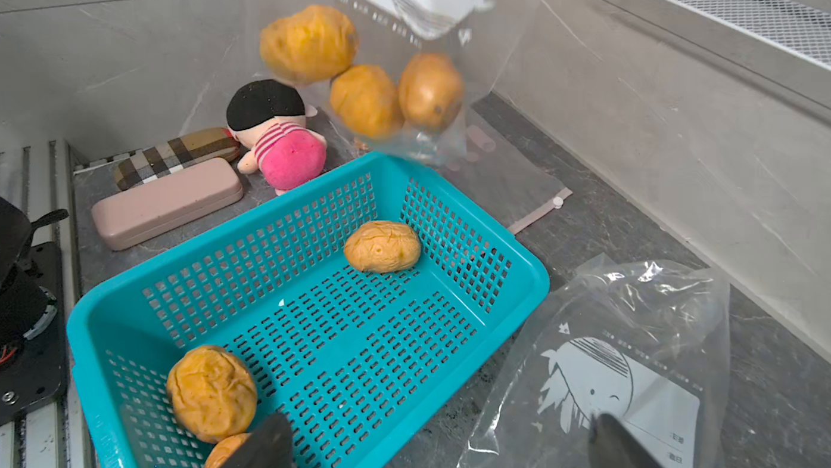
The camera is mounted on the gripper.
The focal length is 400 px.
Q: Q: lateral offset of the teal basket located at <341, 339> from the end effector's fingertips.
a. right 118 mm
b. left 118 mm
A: b
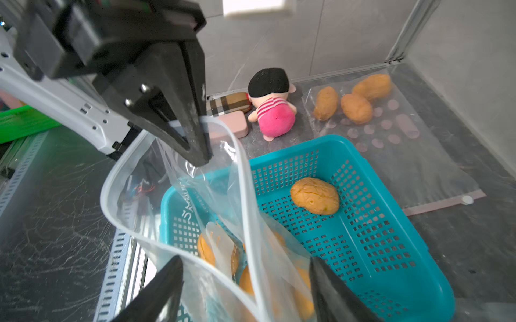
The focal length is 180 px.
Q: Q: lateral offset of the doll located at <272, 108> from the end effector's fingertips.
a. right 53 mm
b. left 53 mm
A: a
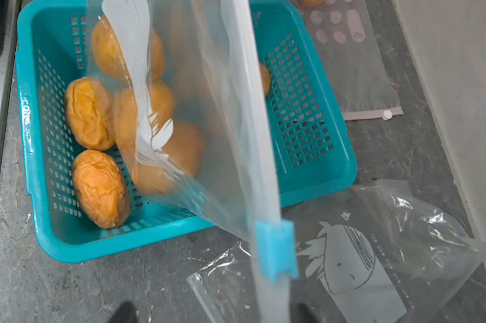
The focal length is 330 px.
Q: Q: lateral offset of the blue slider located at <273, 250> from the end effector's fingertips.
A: Right 12 mm.
